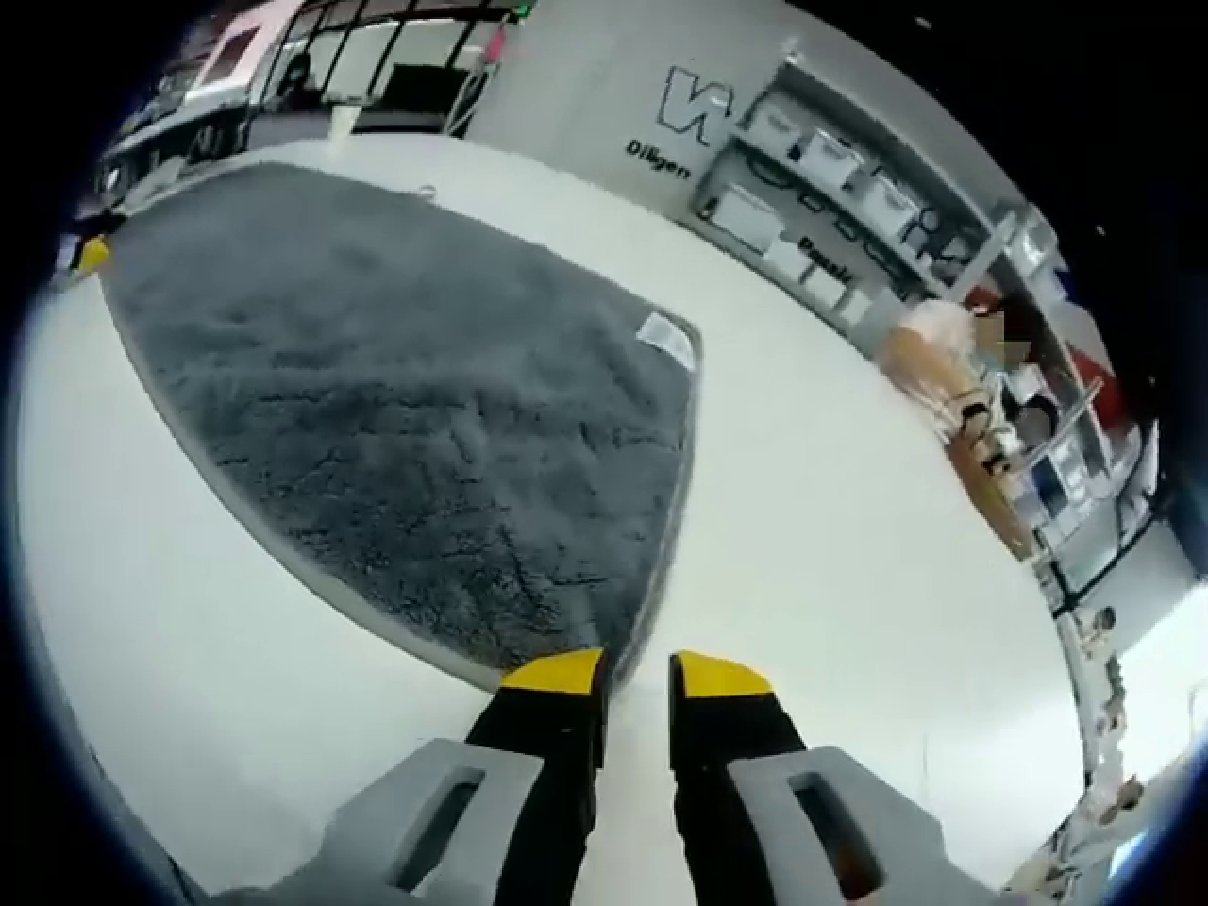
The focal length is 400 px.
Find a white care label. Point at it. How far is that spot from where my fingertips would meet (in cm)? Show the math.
Where the fingertips would meet: pixel (658, 633), depth ≈ 12.8 cm
White care label: pixel (655, 331), depth ≈ 30.9 cm
Ahead = object depth - fingertip depth = 30.9 - 12.8 = 18.1 cm
Right of the fingertips ≈ 1.4 cm
Down from the fingertips ≈ -16.7 cm
Straight-line distance = √(ahead² + right² + down²) = √(18.1² + 1.4² + (-16.7)²) = 24.7 cm
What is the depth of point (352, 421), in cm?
13.2
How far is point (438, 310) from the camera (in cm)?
20.4
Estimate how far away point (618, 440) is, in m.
0.198
